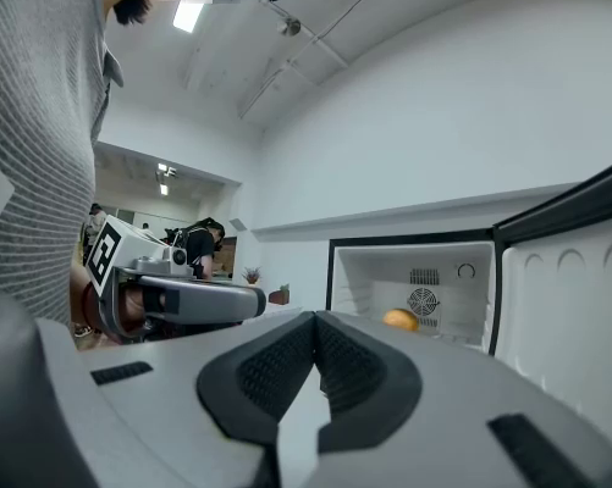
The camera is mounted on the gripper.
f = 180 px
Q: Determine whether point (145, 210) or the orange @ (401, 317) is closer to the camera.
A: The orange @ (401, 317)
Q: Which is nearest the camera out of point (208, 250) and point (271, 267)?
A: Point (208, 250)
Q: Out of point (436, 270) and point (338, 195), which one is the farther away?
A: Point (338, 195)
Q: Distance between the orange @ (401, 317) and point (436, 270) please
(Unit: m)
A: 0.18 m
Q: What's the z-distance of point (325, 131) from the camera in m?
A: 1.52 m
